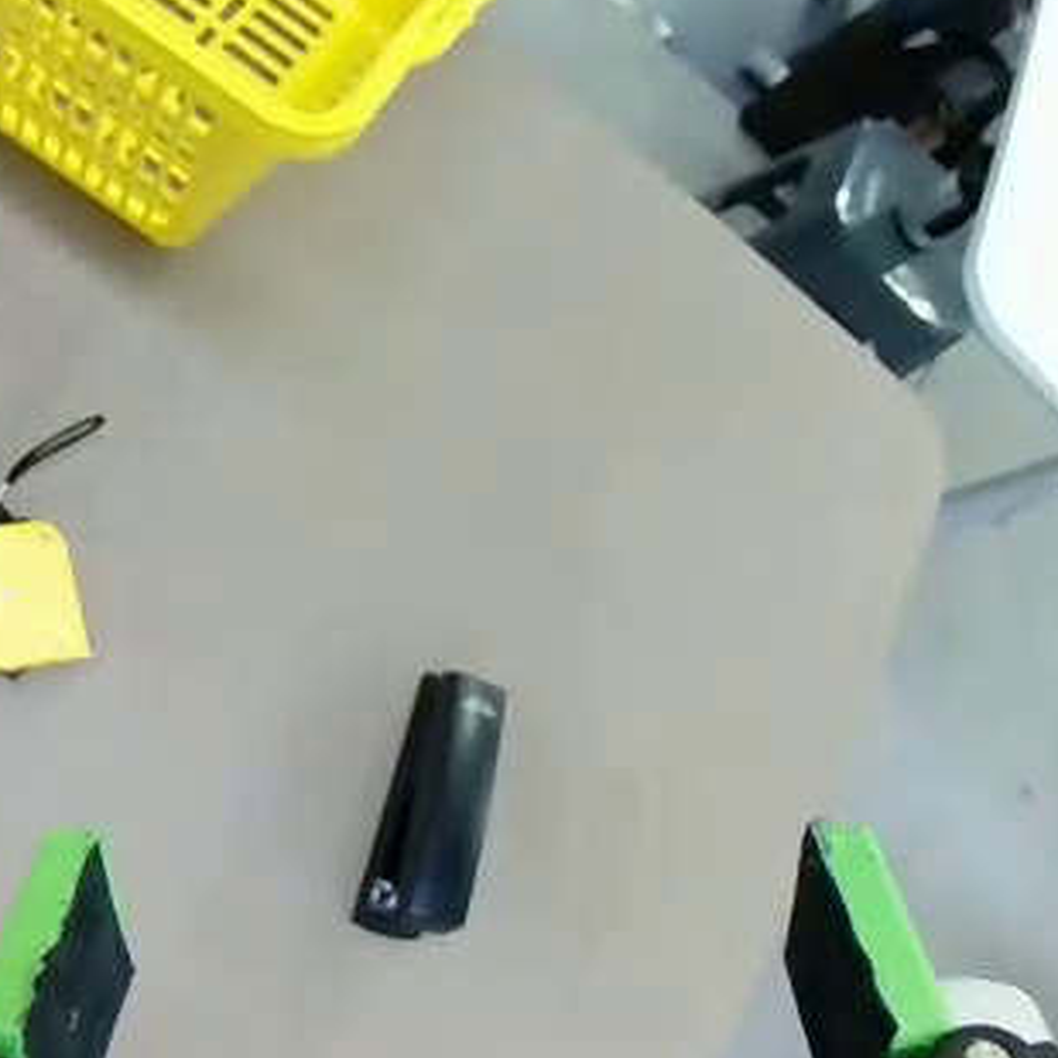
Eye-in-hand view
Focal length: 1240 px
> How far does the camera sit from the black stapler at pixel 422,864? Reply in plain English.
From where the picture was taken, the black stapler at pixel 422,864 is about 49.6 cm away.
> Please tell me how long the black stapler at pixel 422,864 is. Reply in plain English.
The real-world length of the black stapler at pixel 422,864 comes to approximately 11.6 cm.
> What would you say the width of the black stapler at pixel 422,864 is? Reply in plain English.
The physical width of the black stapler at pixel 422,864 comes out to 4.5 cm.
